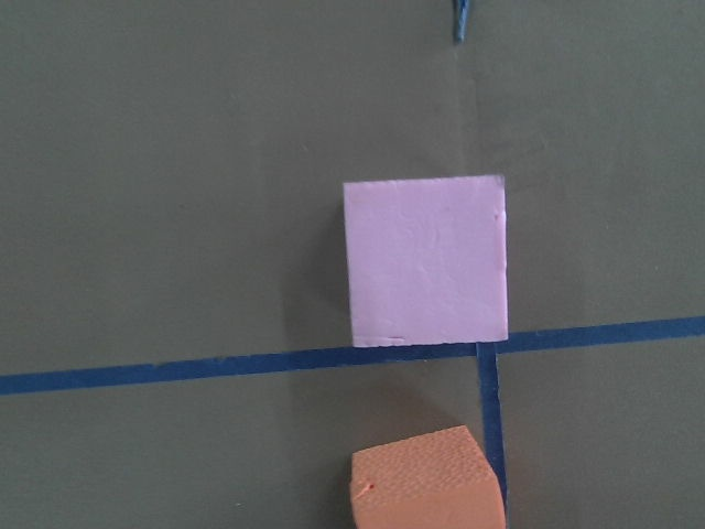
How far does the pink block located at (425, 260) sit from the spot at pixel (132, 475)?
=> 19.3 cm
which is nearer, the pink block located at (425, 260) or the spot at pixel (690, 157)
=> the pink block located at (425, 260)
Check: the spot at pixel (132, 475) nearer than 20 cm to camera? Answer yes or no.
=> no
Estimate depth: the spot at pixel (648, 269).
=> 25.6 cm
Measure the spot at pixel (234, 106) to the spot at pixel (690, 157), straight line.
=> 22.7 cm
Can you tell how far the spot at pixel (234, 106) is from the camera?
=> 25.3 cm
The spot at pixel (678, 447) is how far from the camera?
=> 26.2 cm
